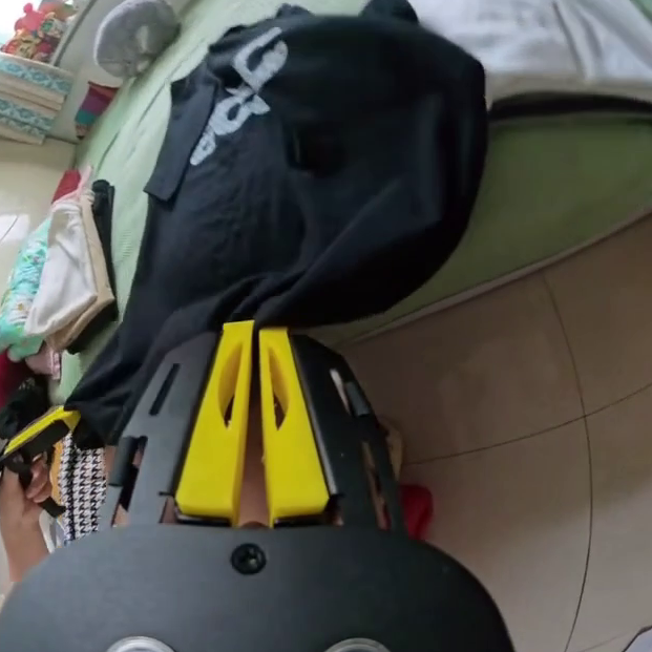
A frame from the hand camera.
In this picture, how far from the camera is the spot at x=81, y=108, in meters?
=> roughly 0.965 m
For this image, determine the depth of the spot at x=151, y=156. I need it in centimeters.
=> roughly 45.3 cm
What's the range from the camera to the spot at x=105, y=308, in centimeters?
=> roughly 46.5 cm
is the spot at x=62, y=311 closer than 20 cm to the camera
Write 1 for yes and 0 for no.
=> 0
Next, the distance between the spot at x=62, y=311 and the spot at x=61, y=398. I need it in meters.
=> roughly 0.377 m
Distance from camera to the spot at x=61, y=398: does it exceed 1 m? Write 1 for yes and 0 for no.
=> 0
